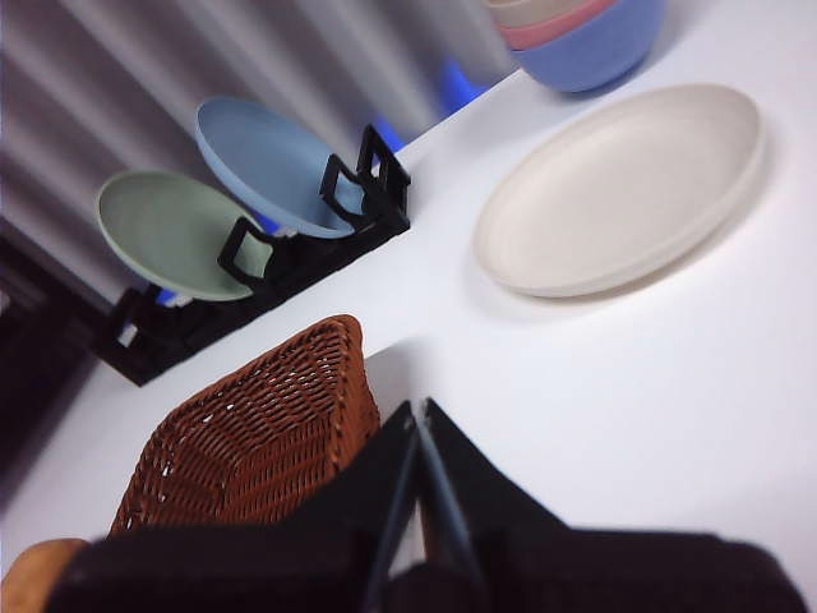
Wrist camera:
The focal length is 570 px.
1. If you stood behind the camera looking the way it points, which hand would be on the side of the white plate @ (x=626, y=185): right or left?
Right.
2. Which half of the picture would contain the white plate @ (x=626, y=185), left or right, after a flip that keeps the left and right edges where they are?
Right.
